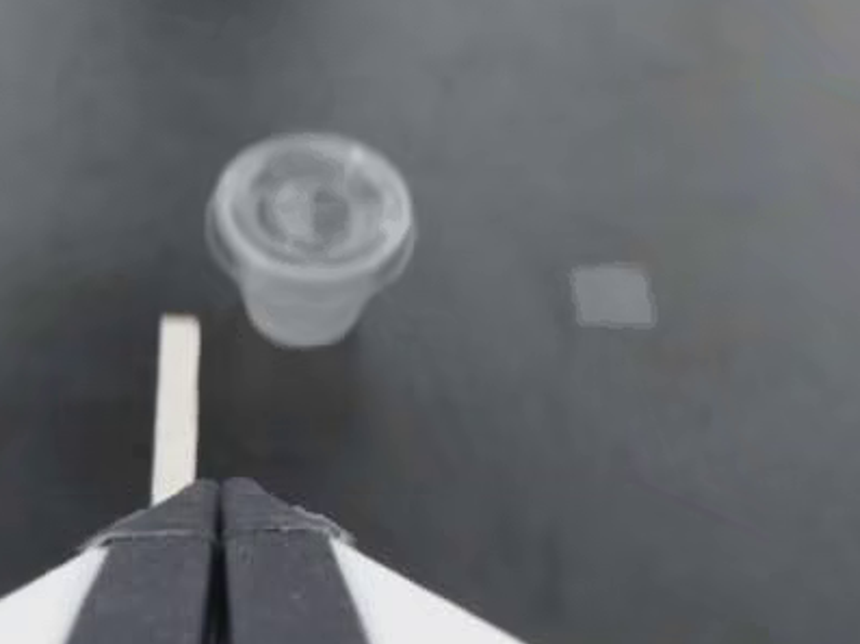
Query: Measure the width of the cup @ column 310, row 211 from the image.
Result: 0.043 m
